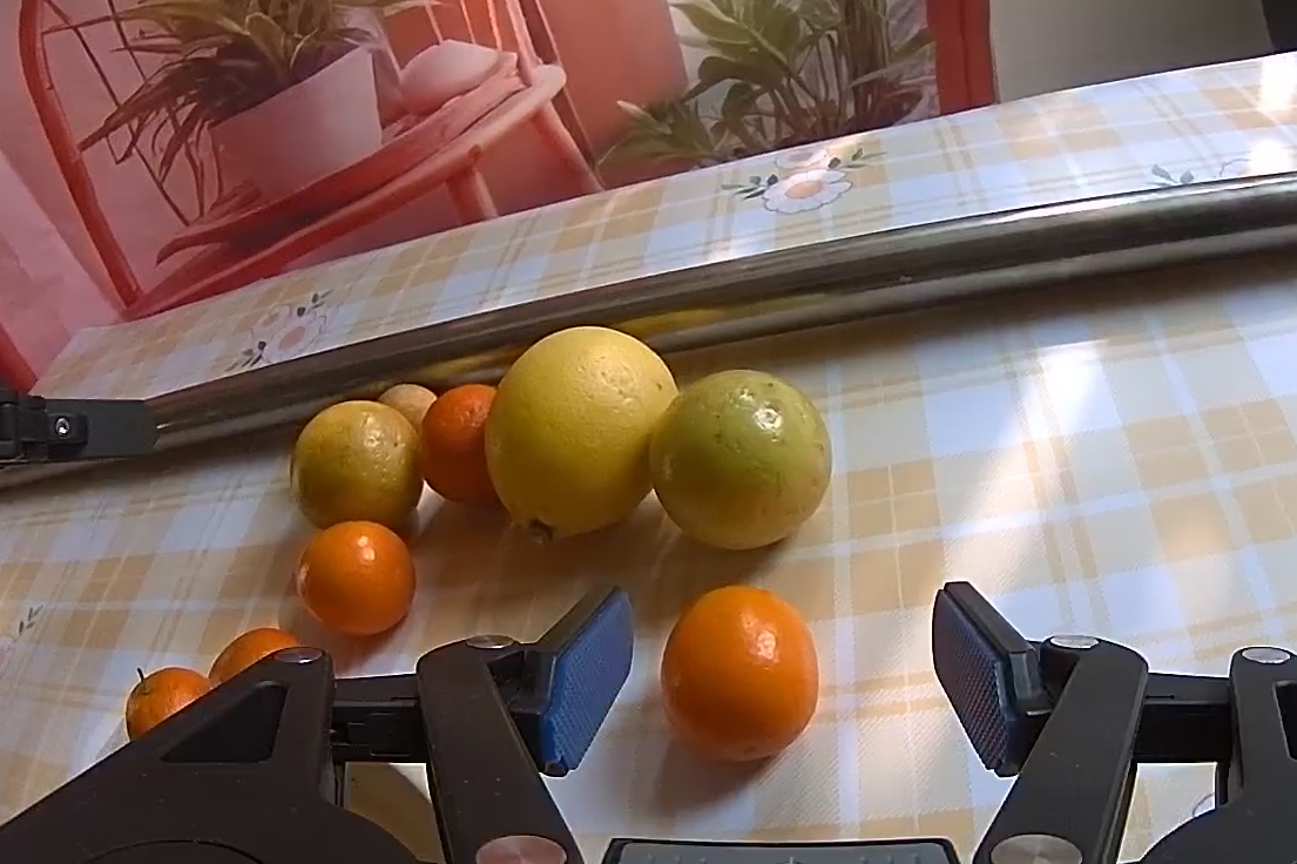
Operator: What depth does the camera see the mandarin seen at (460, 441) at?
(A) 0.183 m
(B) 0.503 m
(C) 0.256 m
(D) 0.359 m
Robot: C
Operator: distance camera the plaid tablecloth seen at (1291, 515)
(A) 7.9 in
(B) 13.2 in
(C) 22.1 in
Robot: A
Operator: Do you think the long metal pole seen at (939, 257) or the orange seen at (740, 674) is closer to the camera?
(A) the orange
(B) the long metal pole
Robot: A
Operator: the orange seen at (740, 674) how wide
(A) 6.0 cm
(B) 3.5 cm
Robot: B
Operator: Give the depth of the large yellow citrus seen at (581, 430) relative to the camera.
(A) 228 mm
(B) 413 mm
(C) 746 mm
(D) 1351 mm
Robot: A
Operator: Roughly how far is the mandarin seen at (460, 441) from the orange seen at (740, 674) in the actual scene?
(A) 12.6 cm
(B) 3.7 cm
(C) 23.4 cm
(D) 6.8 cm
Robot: A
